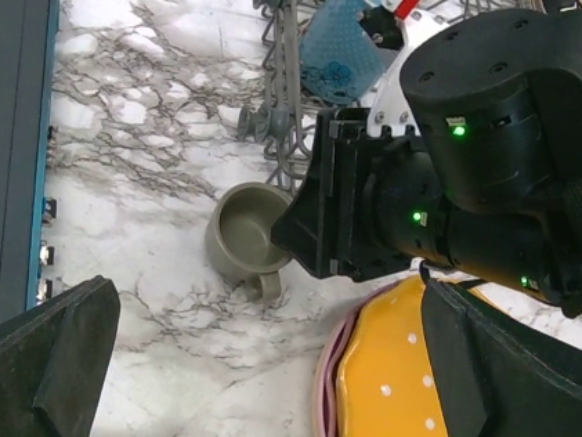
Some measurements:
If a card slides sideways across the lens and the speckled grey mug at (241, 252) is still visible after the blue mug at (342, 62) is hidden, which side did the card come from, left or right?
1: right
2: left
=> 1
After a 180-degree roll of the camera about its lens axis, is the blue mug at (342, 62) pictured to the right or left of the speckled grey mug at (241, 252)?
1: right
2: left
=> 2
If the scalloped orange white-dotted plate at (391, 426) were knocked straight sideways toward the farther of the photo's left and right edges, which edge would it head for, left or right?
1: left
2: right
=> 1
